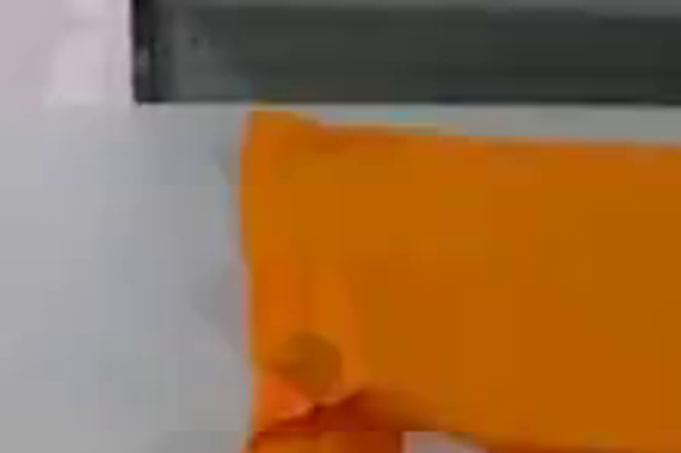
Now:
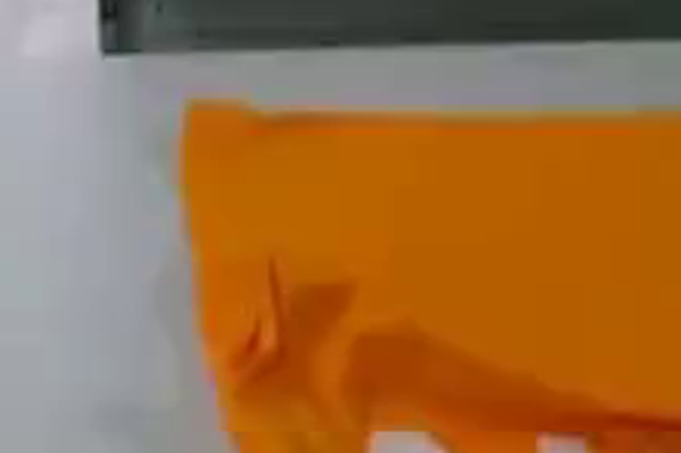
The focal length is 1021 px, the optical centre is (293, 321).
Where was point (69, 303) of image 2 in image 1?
[83, 413]
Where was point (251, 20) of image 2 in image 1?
[289, 55]
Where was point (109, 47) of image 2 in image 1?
[141, 81]
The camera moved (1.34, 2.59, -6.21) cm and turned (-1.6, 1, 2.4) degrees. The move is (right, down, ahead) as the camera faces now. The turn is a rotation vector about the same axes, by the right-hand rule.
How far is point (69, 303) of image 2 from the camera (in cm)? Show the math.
Match in image 1: (83, 413)
Lens distortion: small
With the camera's turn undone = (83, 413) rotated by (1.6, -1, -2.4) degrees = (68, 394)
Shift in y = 394 − 303 = 91 px
Pixels from centre = 394 − 321 = 73 px
Depth = (focal length × move down − pixels from centre × move ahead) ÷ shift = (1021 × 2.59 − 73 × (-6.21)) ÷ 91 = (2644.39 − (-453.33)) ÷ 91 = 3097.72 ÷ 91 = 34.0 cm
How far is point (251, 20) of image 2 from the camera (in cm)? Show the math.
Match in image 1: (289, 55)
Lens distortion: small
With the camera's turn undone = (289, 55) rotated by (1.6, -1, -2.4) degrees = (259, 25)
Shift in x = 259 − 251 = 8 px, too small to triangulate
Estimated depth ≈ 147.1 cm
